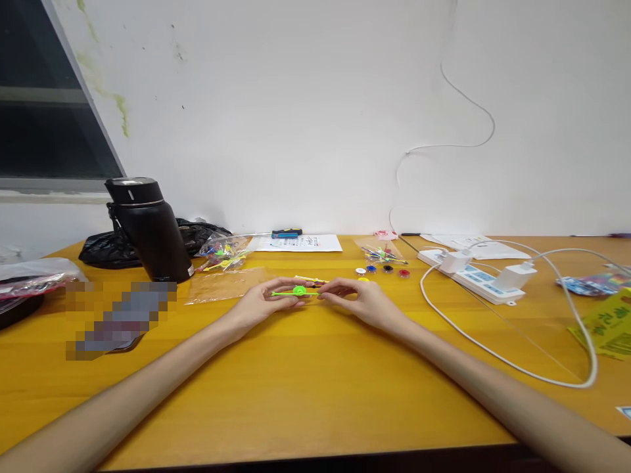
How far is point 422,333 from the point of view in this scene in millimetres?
283

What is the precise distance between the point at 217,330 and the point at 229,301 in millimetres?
121

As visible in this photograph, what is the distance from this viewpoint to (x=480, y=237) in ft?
2.46

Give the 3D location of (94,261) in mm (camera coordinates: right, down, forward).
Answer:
(-515, 78, 460)

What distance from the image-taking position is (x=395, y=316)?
0.992 feet

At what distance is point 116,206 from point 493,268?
81.9 centimetres

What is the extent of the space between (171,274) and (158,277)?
0.03 metres

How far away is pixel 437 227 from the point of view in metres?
0.75

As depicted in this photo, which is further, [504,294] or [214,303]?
[504,294]

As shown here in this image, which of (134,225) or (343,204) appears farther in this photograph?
(343,204)

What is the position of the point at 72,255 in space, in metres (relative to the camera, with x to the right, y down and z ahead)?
(-0.577, 0.061, 0.467)

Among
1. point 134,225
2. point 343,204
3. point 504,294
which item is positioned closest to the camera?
point 134,225

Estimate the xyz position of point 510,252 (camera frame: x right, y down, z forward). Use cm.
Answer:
(59.3, 6.7, 66.5)

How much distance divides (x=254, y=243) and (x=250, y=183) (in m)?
0.25

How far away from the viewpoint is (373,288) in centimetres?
33.3

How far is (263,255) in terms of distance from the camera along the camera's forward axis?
567 mm

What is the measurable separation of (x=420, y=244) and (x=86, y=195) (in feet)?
3.61

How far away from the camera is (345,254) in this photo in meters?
0.60

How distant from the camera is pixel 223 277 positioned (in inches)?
17.83

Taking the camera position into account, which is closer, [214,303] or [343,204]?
[214,303]

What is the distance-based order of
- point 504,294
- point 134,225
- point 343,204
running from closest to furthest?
point 134,225 → point 504,294 → point 343,204

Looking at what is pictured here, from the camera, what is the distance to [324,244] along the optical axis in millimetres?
646

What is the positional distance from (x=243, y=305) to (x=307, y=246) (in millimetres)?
341
